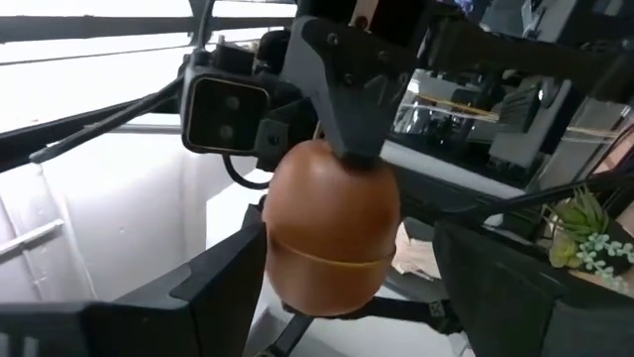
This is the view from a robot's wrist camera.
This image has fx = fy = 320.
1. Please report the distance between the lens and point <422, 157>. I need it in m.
3.564 m
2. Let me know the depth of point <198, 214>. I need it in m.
3.281 m
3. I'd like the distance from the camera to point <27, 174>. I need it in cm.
173.2 cm
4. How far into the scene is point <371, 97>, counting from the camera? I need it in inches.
5.5 in
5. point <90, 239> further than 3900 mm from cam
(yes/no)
no
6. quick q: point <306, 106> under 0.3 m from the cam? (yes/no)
yes
